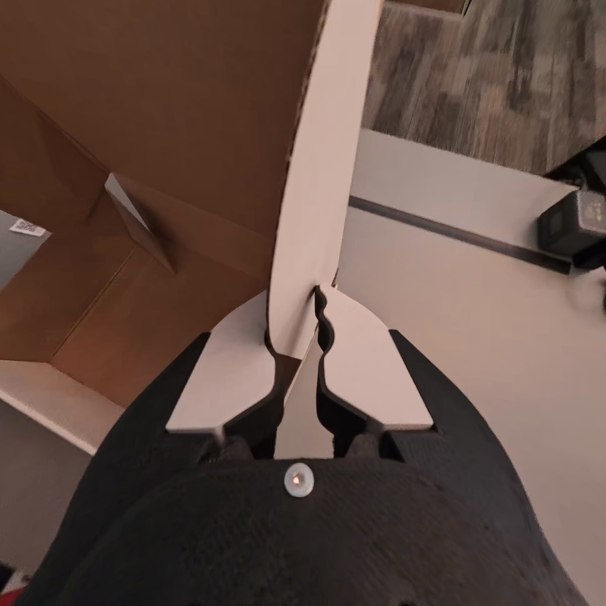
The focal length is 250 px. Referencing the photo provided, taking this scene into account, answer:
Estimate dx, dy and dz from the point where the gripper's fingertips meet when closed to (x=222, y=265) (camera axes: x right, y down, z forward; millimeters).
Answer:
(-120, -48, 234)

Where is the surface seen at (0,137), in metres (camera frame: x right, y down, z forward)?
(-0.250, -0.137, 0.210)

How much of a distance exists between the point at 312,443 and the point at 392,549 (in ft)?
0.98

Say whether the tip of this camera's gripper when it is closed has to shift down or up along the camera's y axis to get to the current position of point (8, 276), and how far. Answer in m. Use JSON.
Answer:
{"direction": "up", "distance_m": 0.032}

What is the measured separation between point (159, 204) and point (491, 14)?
114.10 inches

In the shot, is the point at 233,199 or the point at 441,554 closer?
the point at 441,554

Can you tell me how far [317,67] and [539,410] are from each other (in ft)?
1.45

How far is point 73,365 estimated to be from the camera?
33.3 cm

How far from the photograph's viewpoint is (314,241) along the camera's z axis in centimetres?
10.9

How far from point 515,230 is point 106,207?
23.40 inches

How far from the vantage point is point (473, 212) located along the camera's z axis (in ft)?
1.38

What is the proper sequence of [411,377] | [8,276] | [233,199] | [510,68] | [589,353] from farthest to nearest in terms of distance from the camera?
[510,68]
[8,276]
[589,353]
[233,199]
[411,377]

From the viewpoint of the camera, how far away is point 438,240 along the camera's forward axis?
402 mm

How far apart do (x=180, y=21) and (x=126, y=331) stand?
13.59 inches

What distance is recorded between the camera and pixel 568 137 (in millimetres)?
1426

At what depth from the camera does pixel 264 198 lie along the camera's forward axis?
0.664ft

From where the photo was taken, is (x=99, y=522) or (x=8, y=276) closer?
(x=99, y=522)

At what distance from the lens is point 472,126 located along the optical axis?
1.46 metres

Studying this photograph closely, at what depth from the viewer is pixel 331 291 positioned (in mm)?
118

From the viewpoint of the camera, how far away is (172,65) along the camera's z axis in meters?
0.13

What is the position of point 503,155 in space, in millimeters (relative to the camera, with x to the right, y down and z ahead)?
(1096, -803, 1387)

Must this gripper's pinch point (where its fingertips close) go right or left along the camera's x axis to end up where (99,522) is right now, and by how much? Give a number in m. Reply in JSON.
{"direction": "left", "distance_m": 0.037}

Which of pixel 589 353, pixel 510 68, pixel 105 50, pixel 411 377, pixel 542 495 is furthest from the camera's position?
pixel 510 68

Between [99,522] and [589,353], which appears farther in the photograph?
[589,353]

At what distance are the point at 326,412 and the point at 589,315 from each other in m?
0.50

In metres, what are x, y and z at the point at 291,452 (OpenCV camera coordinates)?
(-0.014, 0.181, 0.308)

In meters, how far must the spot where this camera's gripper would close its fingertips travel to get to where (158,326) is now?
0.29
